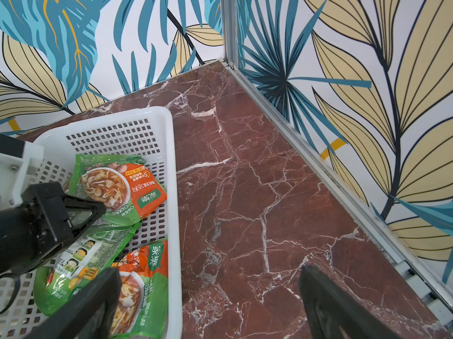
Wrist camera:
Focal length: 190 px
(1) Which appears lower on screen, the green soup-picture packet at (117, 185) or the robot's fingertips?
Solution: the robot's fingertips
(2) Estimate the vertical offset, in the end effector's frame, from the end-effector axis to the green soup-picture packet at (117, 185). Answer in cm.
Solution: 10.4 cm down
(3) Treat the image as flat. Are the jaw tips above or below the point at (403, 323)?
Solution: above
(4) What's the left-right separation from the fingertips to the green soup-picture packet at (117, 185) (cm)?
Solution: 17.5 cm left
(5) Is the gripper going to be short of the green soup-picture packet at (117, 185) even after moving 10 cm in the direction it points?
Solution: yep
